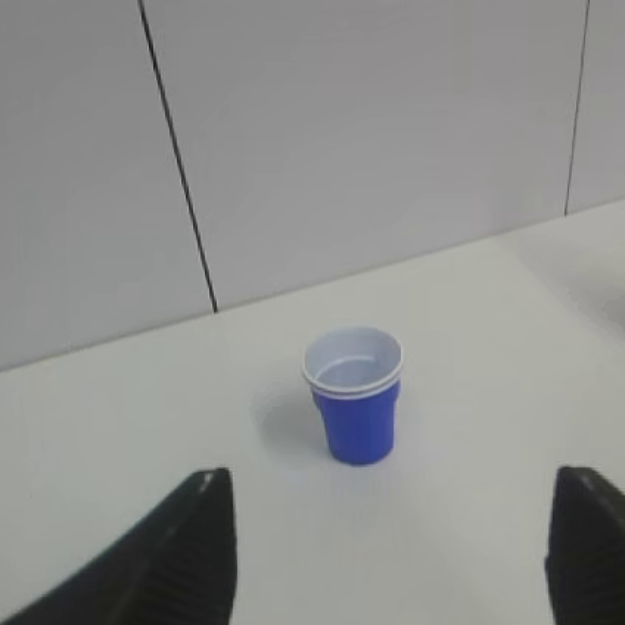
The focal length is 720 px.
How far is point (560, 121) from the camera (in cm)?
66.9
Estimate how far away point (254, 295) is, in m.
0.636
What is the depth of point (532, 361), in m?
0.524
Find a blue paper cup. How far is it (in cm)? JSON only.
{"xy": [363, 413], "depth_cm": 41.3}
